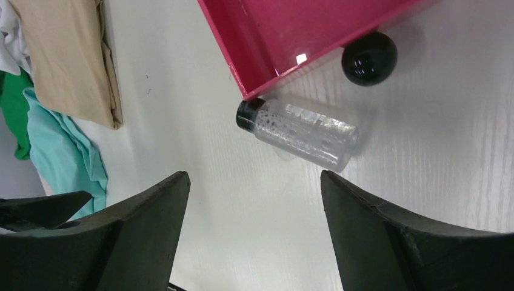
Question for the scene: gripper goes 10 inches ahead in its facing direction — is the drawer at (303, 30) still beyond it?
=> no
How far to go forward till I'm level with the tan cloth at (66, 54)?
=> approximately 10 inches
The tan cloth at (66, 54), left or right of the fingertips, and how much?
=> left: 11 inches
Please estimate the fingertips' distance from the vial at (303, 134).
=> approximately 2 inches
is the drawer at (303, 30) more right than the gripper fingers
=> yes
